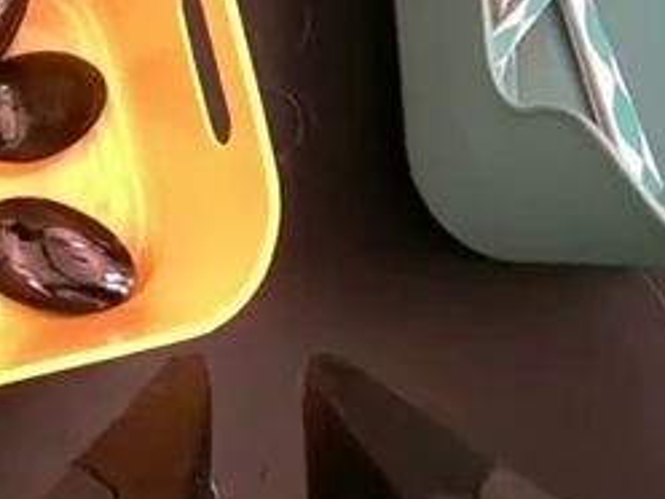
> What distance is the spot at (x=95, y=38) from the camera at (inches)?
11
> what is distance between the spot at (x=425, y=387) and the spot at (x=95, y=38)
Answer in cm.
17
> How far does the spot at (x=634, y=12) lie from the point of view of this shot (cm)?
39
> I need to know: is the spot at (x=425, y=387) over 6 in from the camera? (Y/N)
Y
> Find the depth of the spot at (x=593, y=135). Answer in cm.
23
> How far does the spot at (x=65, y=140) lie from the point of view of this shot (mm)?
272
